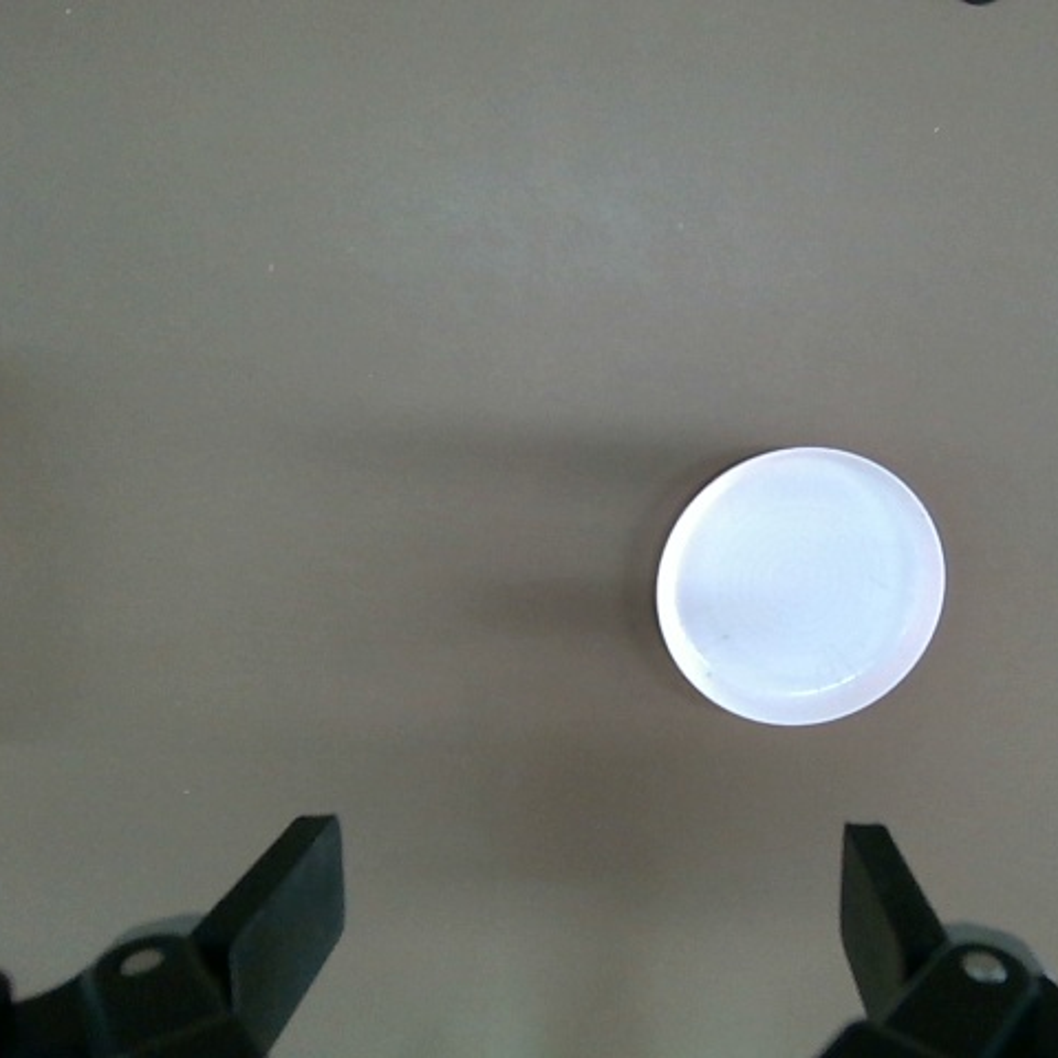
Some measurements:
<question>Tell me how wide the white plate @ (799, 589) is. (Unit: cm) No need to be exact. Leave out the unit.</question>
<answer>18</answer>
